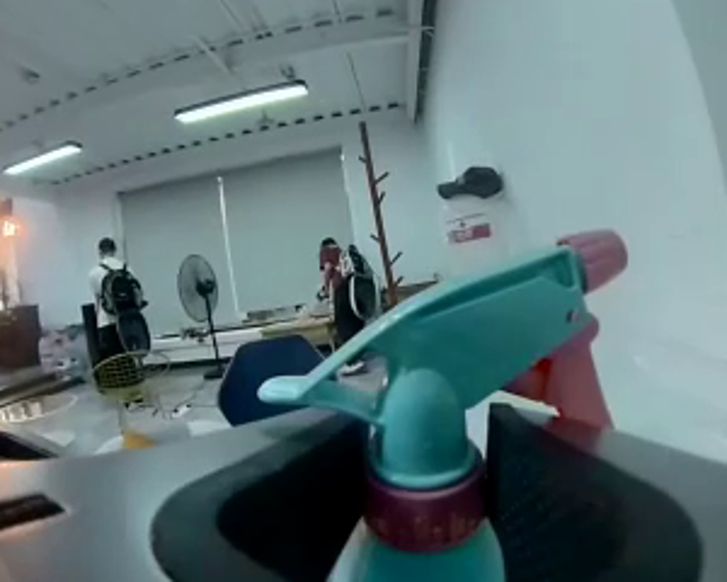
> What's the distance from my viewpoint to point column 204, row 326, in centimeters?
Around 510.6 cm.
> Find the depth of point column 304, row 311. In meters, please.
Around 4.977 m.
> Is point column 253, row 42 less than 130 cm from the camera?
No.
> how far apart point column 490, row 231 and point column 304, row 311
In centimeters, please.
Around 379.5 cm.
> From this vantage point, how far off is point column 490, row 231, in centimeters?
Around 145.9 cm.
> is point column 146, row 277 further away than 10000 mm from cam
No.
